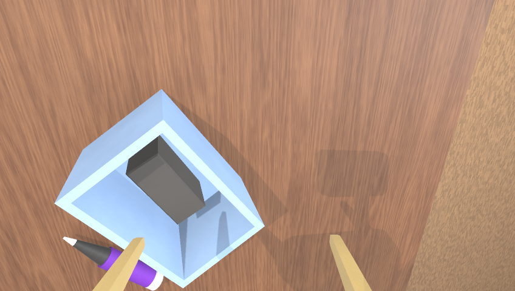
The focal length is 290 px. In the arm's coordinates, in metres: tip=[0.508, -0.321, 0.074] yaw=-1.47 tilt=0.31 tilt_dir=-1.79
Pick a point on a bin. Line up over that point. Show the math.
Bin: pixel (140, 215)
Spot straight below the gripper: (217, 183)
Error right in the image ≈ -0.051 m
Error up in the image ≈ -0.037 m
Image right, in the arm's axes = (cos(yaw), sin(yaw)) = (cos(-1.47), sin(-1.47)) = (0.101, -0.995)
Image up, in the arm's axes = (-sin(yaw), cos(yaw)) = (0.995, 0.101)
Move = error right * image right + error up * image up = -0.051 * (0.101, -0.995) + (-0.037) * (0.995, 0.101) = (-0.042, 0.047) m
Goal = tip + move = (0.508, -0.321) + (-0.042, 0.047) = (0.466, -0.274) m
Distance to move = sqrt((-0.042)^2 + 0.047^2) = 0.063 m
Lined up before the move (within 0.02 m)? 0.063 >= 0.02, so no
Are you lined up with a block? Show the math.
Block: pixel (166, 180)
Spot straight below the gripper: (217, 183)
Error right in the image ≈ -0.030 m
Error up in the image ≈ -0.007 m
Image right, in the arm's axes = (cos(yaw), sin(yaw)) = (cos(-1.47), sin(-1.47)) = (0.101, -0.995)
Image up, in the arm's axes = (-sin(yaw), cos(yaw)) = (0.995, 0.101)
Move = error right * image right + error up * image up = -0.030 * (0.101, -0.995) + (-0.007) * (0.995, 0.101) = (-0.010, 0.029) m
Goal = tip + move = (0.508, -0.321) + (-0.010, 0.029) = (0.498, -0.292) m
Distance to move = sqrt((-0.010)^2 + 0.029^2) = 0.031 m
Lined up (within 0.02 m)? 0.031 >= 0.02, so no
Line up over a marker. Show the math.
Marker: pixel (109, 257)
Spot straight below the gripper: (217, 183)
Error right in the image ≈ -0.084 m
Error up in the image ≈ -0.085 m
Image right, in the arm's axes = (cos(yaw), sin(yaw)) = (cos(-1.47), sin(-1.47)) = (0.101, -0.995)
Image up, in the arm's axes = (-sin(yaw), cos(yaw)) = (0.995, 0.101)
Move = error right * image right + error up * image up = -0.084 * (0.101, -0.995) + (-0.085) * (0.995, 0.101) = (-0.093, 0.075) m
Goal = tip + move = (0.508, -0.321) + (-0.093, 0.075) = (0.415, -0.246) m
Distance to move = sqrt((-0.093)^2 + 0.075^2) = 0.119 m
Lined up before the move (within 0.02 m)? 0.119 >= 0.02, so no
